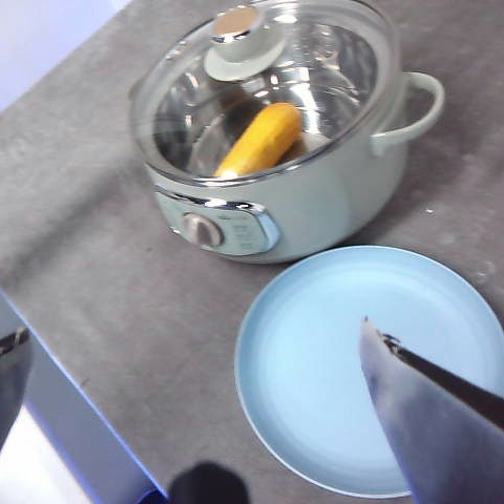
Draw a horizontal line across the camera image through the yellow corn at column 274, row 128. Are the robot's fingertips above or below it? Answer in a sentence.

In the camera image, the robot's fingertips are below the yellow corn at column 274, row 128.

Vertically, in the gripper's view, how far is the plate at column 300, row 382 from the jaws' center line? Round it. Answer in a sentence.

According to the wrist camera, the plate at column 300, row 382 sits relative to the claw's center line at 17 cm down.

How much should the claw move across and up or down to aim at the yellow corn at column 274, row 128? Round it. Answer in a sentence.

To line the gripper up with the yellow corn at column 274, row 128, it should move 7 cm to the right and 2 cm up.

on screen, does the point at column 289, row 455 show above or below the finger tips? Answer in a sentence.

The point at column 289, row 455 appears below the finger tips in the 2D image.

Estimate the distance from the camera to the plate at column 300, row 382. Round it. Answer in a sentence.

The plate at column 300, row 382 is at a depth of 39 cm.

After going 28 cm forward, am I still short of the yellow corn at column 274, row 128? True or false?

True

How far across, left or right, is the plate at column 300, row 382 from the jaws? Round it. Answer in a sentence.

Seen from the wrist camera, the plate at column 300, row 382 is offset from the fingertips by 8 cm to the right.

